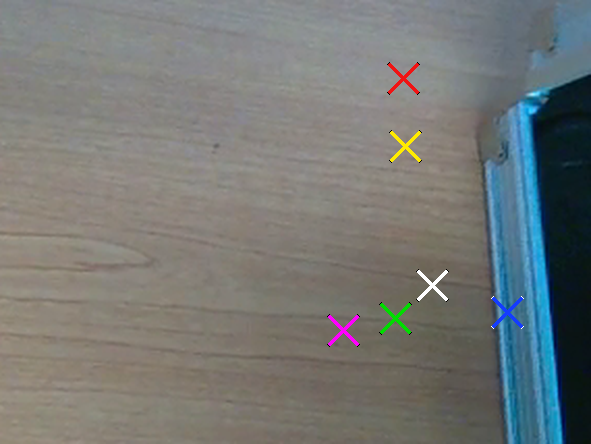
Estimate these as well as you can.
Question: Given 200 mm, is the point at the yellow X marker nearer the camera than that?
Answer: no

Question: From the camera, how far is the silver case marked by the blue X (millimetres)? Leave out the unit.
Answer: 353

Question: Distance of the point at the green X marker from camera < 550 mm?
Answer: yes

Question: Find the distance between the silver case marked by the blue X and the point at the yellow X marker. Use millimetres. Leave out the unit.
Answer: 82

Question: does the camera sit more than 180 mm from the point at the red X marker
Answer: yes

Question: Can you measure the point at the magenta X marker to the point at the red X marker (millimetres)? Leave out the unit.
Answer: 117

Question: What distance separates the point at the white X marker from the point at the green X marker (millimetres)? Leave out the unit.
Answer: 23

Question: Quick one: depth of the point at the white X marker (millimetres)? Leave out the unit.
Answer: 355

